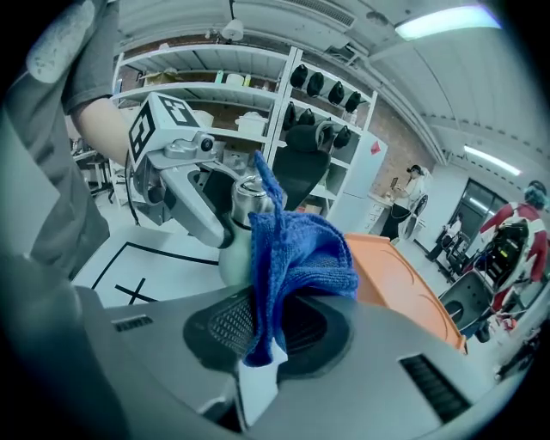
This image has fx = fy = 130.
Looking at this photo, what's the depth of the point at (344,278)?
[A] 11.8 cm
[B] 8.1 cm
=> B
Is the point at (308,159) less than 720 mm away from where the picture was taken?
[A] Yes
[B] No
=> A
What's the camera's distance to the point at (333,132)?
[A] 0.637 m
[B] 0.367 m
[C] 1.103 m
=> C
